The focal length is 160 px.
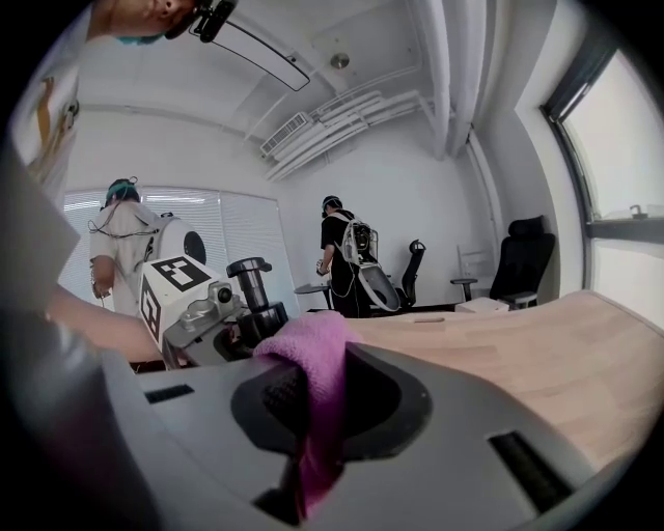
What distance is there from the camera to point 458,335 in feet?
1.14

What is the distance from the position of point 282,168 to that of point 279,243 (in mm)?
1305

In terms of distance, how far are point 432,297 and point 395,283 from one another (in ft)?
1.72

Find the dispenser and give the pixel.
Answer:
(254,297)

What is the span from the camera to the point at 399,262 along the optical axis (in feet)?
6.70

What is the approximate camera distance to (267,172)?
2.39 meters

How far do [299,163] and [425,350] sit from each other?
2.85m

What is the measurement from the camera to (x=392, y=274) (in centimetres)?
211.3

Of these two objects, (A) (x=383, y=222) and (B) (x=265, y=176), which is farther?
(B) (x=265, y=176)

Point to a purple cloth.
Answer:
[316, 357]

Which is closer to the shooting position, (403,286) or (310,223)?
(403,286)

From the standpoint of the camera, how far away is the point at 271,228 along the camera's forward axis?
100.58 inches

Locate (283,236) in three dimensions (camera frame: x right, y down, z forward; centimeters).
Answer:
(-93.0, -50.9, 273.6)

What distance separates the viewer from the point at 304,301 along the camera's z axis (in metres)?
2.92

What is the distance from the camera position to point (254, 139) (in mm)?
2235

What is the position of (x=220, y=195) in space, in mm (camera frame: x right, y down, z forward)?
(-1677, -1019, 1885)

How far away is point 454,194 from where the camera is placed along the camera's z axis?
154.7cm

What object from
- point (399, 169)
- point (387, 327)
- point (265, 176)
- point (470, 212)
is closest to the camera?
point (387, 327)

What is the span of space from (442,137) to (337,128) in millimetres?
1325
